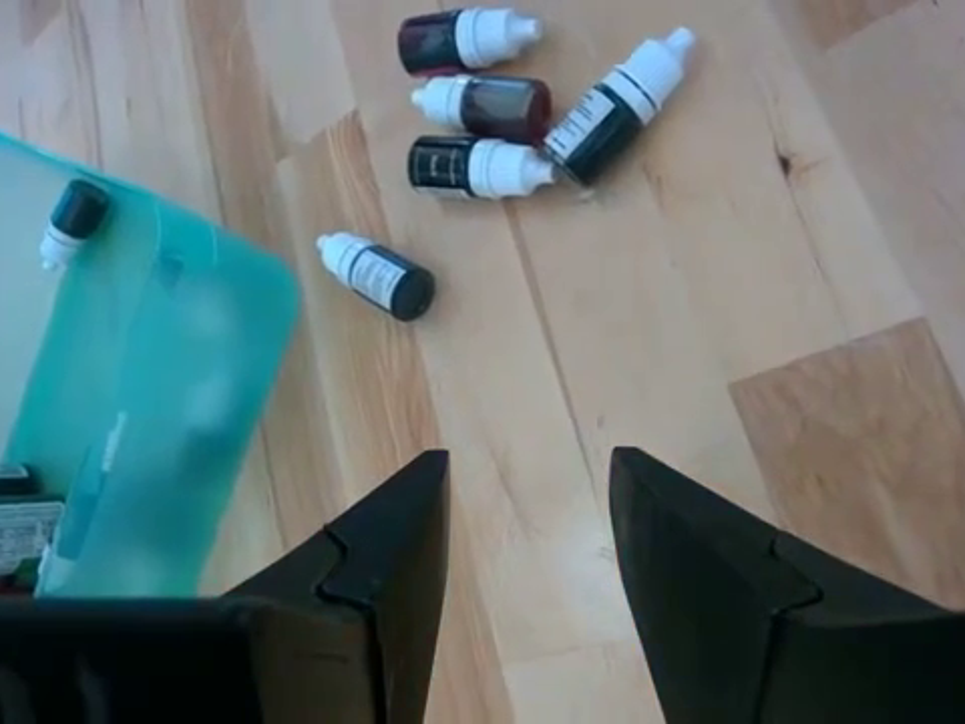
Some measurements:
Query: Is the translucent green tray located at (x=89, y=371) sitting left or right of the dark bottle located at (x=495, y=107) in the photo?
Result: left
Query: compared to the dark bottle located at (x=495, y=107), is the translucent green tray located at (x=89, y=371) farther from or closer to the camera?
Result: farther
Query: Does the white cap located at (x=495, y=31) have to move farther from or closer to the camera to get to the translucent green tray located at (x=89, y=371)?
Result: farther
Query: In the image, to move the translucent green tray located at (x=89, y=371) to the white cap located at (x=495, y=31), is the direction down or up?
Result: up
Query: Against the white cap located at (x=495, y=31), is the translucent green tray located at (x=89, y=371) positioned right or left in this shot?
Result: left
Query: On screen, must the translucent green tray located at (x=89, y=371) move down or up to reach the dark bottle located at (x=495, y=107)?
Result: up
